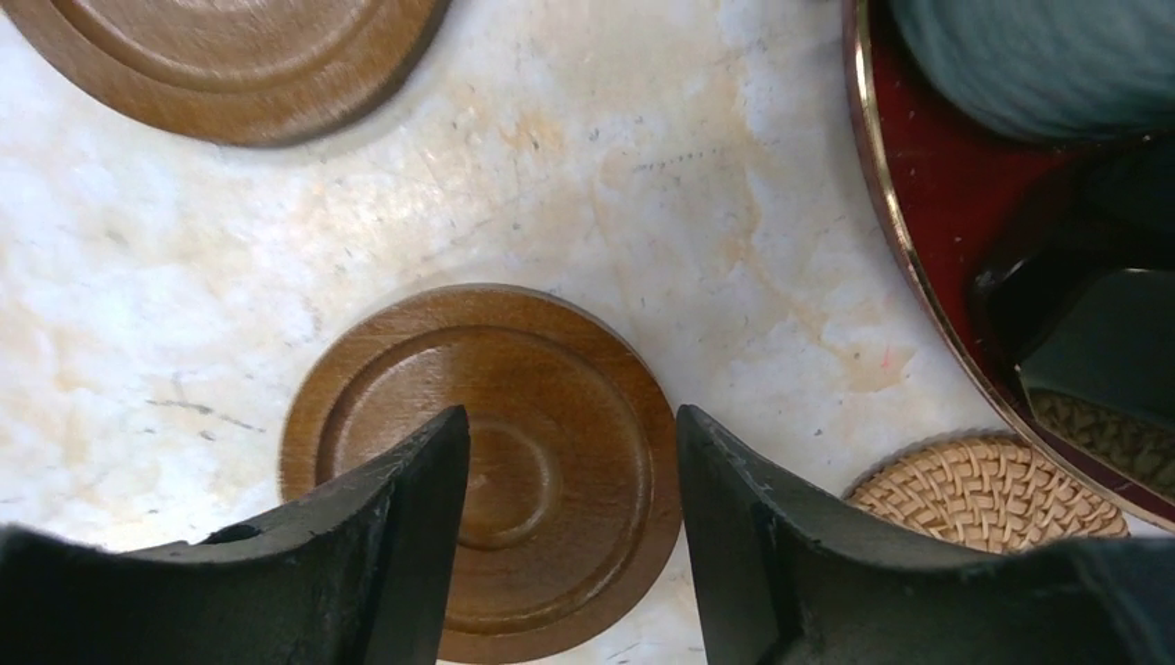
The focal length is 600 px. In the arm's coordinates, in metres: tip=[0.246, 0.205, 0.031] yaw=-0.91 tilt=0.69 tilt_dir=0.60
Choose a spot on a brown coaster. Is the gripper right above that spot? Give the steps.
Brown coaster: pixel (491, 349)
Where the gripper would land: (570, 406)
Error right in the image ≈ -0.021 m
Error up in the image ≈ 0.015 m
Image right, in the arm's axes = (cos(yaw), sin(yaw)) = (cos(-0.91), sin(-0.91)) = (0.614, -0.790)
Image up, in the arm's axes = (-sin(yaw), cos(yaw)) = (0.790, 0.614)
Move = error right × image right + error up × image up = -0.021 × (0.614, -0.790) + 0.015 × (0.790, 0.614) = (-0.001, 0.026) m
Goal = tip + move = (0.246, 0.205) + (-0.001, 0.026) = (0.245, 0.231) m
Length of the move = √((-0.001)² + 0.026²) = 0.026 m
Lined up (within 0.02 m)? 0.026 ≥ 0.02, so no
